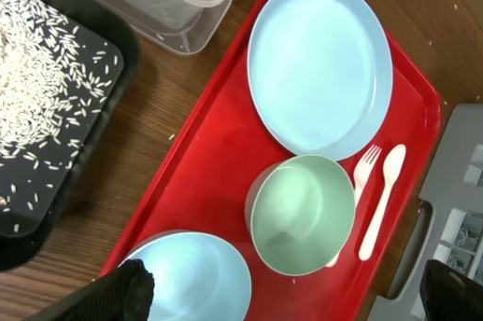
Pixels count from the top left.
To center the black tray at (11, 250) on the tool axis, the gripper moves 7.6 inches to the left and 2.9 inches down.
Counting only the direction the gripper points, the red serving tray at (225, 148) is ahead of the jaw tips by 7.9 inches.
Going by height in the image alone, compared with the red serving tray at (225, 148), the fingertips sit lower.
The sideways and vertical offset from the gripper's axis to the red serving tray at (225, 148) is 2.4 inches to the left and 1.6 inches down.
